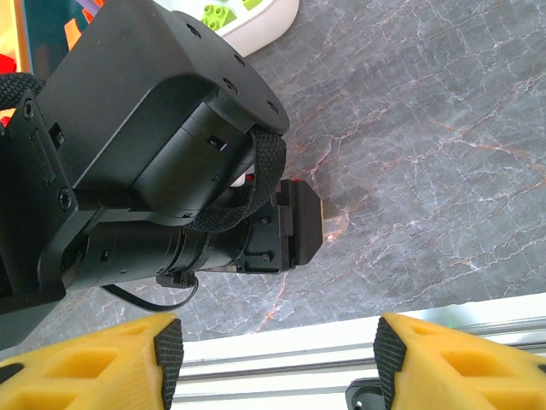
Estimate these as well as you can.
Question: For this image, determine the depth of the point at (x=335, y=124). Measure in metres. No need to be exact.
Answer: ~0.32 m

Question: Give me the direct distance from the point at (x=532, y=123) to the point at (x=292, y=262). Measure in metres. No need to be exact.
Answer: ~0.22 m

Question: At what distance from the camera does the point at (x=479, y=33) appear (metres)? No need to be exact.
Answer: ~0.28 m

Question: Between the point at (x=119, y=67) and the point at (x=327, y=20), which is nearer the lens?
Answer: the point at (x=119, y=67)

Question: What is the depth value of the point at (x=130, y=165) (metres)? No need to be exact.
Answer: ~0.11 m

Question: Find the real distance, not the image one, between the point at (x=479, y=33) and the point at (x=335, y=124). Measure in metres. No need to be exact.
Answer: ~0.14 m

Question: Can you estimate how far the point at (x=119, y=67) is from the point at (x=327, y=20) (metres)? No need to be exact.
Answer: ~0.29 m

